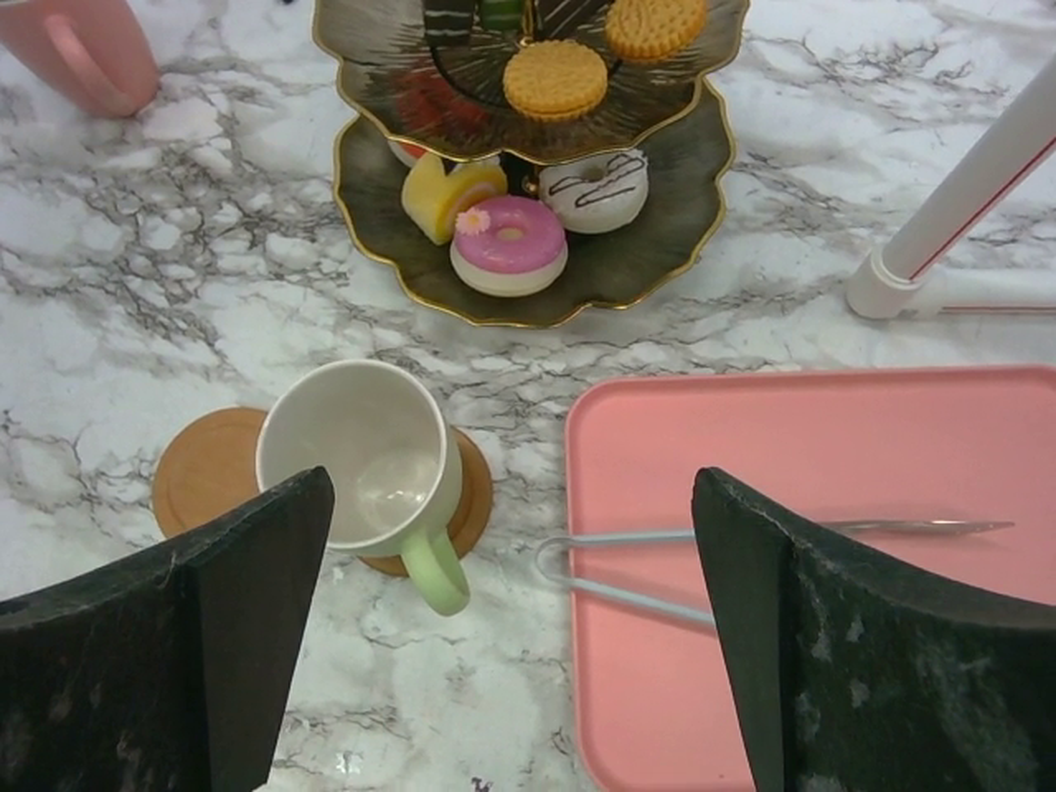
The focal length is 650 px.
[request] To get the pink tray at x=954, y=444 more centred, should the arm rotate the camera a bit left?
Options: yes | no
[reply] no
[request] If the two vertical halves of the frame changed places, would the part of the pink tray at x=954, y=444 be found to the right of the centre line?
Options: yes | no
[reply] no
